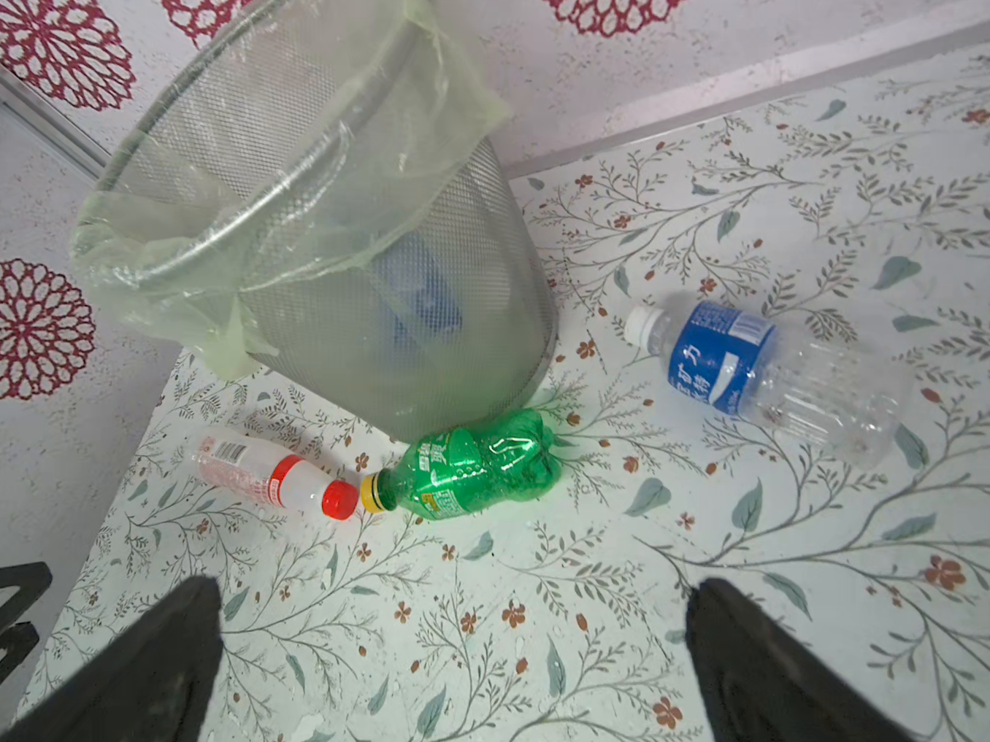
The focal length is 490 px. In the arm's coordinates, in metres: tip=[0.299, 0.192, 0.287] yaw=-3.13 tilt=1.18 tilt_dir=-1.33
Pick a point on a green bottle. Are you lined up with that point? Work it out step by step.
Green bottle: at (465, 468)
Going straight down, the gripper lands at: (690, 696)
Gap right in the image ≈ -0.113 m
Gap up in the image ≈ 0.128 m
Image right, in the arm's axes = (cos(yaw), sin(yaw)) = (cos(-3.13), sin(-3.13)) = (-1.000, -0.012)
Image up, in the arm's axes = (-sin(yaw), cos(yaw)) = (0.012, -1.000)
Move = gap right · image right + gap up · image up = -0.113 · (-1.000, -0.012) + 0.128 · (0.012, -1.000) = (0.115, -0.127) m
Goal = tip + move = (0.299, 0.192) + (0.115, -0.127) = (0.414, 0.065) m
Length of the move = √(0.115² + (-0.127)²) = 0.171 m
Lined up (within 0.02 m)? 0.171 ≥ 0.02, so no
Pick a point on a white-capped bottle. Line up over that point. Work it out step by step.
White-capped bottle: at (806, 386)
Going straight down, the gripper lands at: (690, 696)
Gap right in the image ≈ 0.117 m
Gap up in the image ≈ 0.159 m
Image right, in the arm's axes = (cos(yaw), sin(yaw)) = (cos(-3.13), sin(-3.13)) = (-1.000, -0.012)
Image up, in the arm's axes = (-sin(yaw), cos(yaw)) = (0.012, -1.000)
Move = gap right · image right + gap up · image up = 0.117 · (-1.000, -0.012) + 0.159 · (0.012, -1.000) = (-0.115, -0.160) m
Goal = tip + move = (0.299, 0.192) + (-0.115, -0.160) = (0.184, 0.032) m
Length of the move = √((-0.115)² + (-0.160)²) = 0.197 m
Lined up already (within 0.02 m)? 0.197 ≥ 0.02, so no
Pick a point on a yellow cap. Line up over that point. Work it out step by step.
Yellow cap: at (372, 480)
Going straight down, the gripper lands at: (690, 696)
Gap right in the image ≈ -0.205 m
Gap up in the image ≈ 0.140 m
Image right, in the arm's axes = (cos(yaw), sin(yaw)) = (cos(-3.13), sin(-3.13)) = (-1.000, -0.012)
Image up, in the arm's axes = (-sin(yaw), cos(yaw)) = (0.012, -1.000)
Move = gap right · image right + gap up · image up = -0.205 · (-1.000, -0.012) + 0.140 · (0.012, -1.000) = (0.207, -0.138) m
Goal = tip + move = (0.299, 0.192) + (0.207, -0.138) = (0.506, 0.054) m
Length of the move = √(0.207² + (-0.138)²) = 0.249 m
Lined up already (within 0.02 m)? 0.249 ≥ 0.02, so no
